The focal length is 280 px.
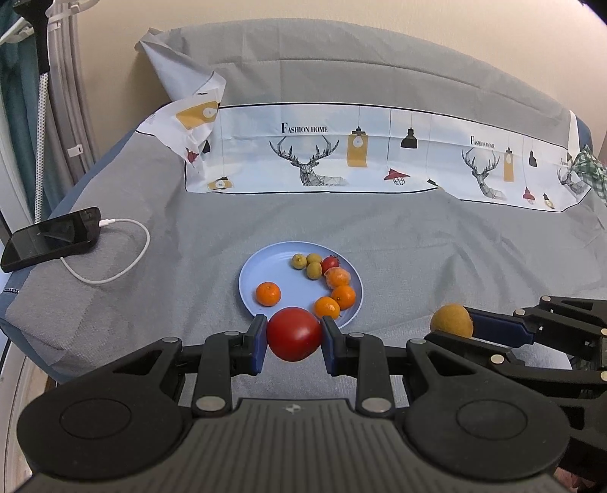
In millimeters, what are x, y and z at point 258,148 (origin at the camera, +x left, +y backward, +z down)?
(102, -726, -286)

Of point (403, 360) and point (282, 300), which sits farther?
point (282, 300)

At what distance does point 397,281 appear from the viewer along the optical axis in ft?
1.59

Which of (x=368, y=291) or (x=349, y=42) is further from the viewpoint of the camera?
(x=349, y=42)

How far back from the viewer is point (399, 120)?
2.331 ft

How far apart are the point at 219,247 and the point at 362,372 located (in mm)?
466

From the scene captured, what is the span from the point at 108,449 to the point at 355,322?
1.329ft

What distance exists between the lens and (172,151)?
1.713 ft

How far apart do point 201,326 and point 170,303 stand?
6.4cm

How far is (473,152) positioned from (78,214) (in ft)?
3.39

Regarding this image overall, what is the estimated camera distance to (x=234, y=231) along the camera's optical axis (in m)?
0.55

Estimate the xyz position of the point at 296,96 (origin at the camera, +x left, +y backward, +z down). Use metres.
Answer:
(0.000, -0.660, -0.412)

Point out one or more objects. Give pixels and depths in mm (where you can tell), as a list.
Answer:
- grey cover (436, 242): 569 mm
- phone (51, 238)
- tomato (294, 334): 128 mm
- plate (265, 265): 480 mm

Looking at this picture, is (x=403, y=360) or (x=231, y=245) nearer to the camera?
(x=403, y=360)

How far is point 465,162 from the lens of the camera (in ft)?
2.54

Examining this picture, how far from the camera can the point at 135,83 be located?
704 millimetres

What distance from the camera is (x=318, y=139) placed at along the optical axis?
2.402 feet

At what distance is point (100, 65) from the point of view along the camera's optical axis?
627 mm
